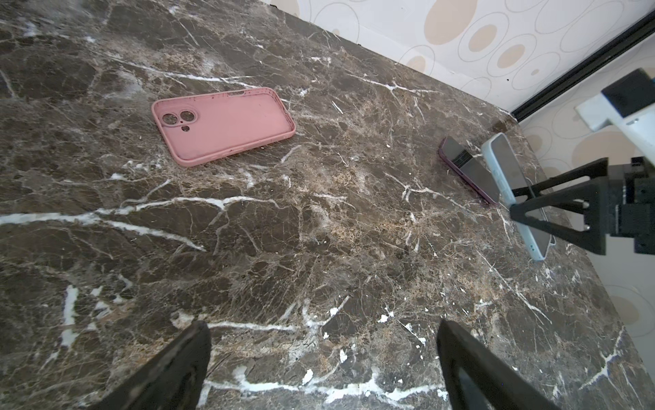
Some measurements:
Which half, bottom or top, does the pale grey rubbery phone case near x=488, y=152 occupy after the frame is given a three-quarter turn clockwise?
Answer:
top
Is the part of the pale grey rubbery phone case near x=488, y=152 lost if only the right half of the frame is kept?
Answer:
no
